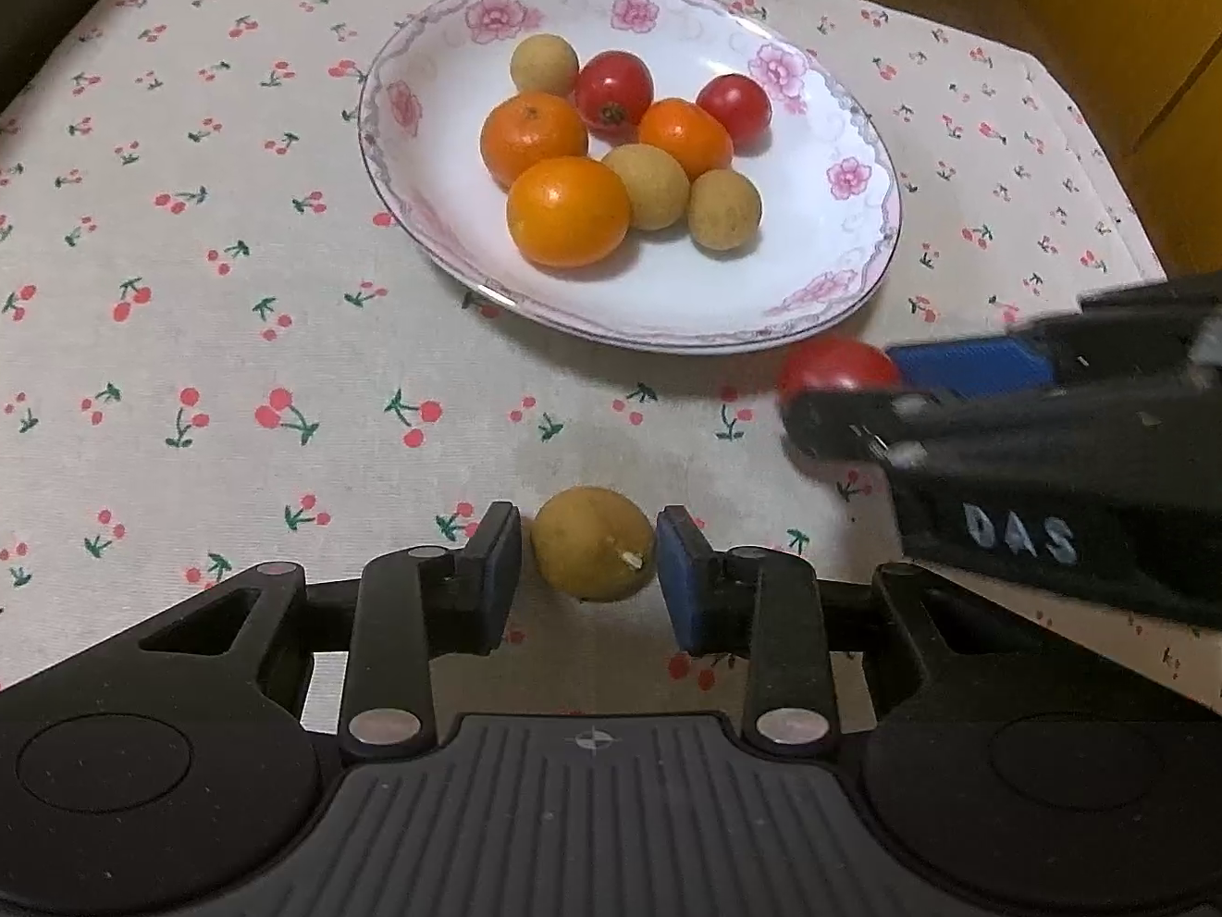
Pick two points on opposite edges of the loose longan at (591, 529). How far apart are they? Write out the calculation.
Real size ≈ 2.8 cm
Opposite edges: (591, 486), (591, 601)
Apparent size = 601 - 486 = 115 px
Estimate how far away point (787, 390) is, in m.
0.186
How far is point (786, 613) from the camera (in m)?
0.085
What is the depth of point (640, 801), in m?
0.052
